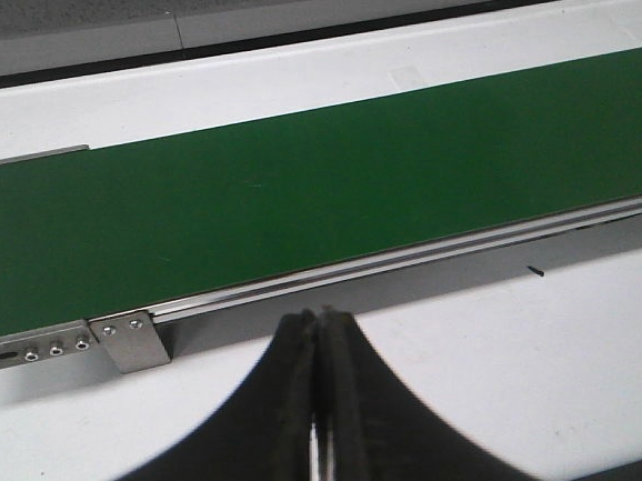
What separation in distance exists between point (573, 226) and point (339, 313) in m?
0.313

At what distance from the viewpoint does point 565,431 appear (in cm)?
34.8

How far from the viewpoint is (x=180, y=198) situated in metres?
0.379

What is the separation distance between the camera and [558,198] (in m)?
0.370

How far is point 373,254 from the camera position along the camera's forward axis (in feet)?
1.142

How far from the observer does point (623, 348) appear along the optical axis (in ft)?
1.248

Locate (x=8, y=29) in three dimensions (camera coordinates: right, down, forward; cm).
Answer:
(-30.0, -20.3, 51.9)

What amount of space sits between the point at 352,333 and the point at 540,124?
1.195 feet

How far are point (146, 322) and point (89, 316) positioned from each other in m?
0.032

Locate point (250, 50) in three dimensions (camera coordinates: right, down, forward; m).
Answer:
(-0.079, -0.214, 0.609)

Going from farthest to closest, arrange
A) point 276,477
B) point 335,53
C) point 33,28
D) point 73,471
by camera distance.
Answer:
1. point 335,53
2. point 33,28
3. point 73,471
4. point 276,477

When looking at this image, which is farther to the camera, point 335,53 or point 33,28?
point 335,53

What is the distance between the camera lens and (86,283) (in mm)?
337

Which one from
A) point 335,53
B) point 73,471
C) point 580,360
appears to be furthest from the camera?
point 335,53

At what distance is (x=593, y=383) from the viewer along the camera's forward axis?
366 millimetres

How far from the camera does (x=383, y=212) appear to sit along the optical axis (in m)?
0.367

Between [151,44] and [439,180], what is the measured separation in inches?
14.39

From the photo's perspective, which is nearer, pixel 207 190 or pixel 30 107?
pixel 207 190

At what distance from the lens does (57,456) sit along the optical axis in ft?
1.128

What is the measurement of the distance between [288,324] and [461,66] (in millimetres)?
533

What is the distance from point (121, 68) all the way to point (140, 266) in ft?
1.130

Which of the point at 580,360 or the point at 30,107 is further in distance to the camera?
the point at 30,107

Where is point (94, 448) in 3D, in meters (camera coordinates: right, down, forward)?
(-0.141, 0.130, 0.346)
